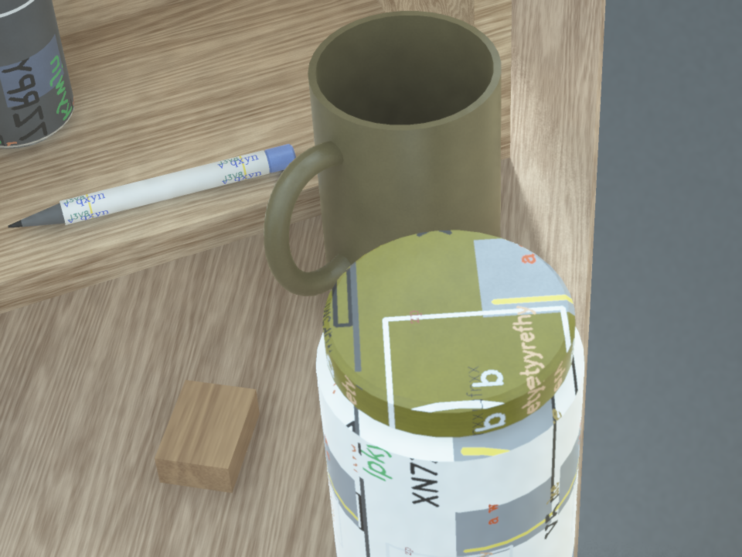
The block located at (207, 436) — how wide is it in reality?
Approximately 0.032 meters
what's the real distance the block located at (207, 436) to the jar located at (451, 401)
Approximately 0.183 meters
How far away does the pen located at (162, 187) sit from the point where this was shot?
Approximately 0.725 meters
